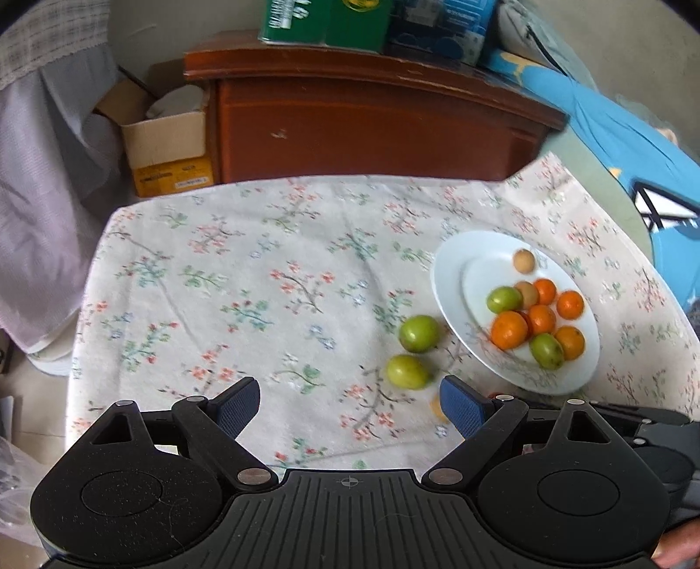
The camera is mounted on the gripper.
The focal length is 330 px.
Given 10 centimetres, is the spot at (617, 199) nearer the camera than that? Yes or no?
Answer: No.
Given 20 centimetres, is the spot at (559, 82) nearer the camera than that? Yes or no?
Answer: No.
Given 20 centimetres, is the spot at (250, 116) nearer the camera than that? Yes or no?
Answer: No.
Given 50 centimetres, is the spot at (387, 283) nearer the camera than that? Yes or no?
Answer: Yes.
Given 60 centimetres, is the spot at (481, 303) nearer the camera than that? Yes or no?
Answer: Yes.
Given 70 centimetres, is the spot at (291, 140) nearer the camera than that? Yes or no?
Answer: Yes.
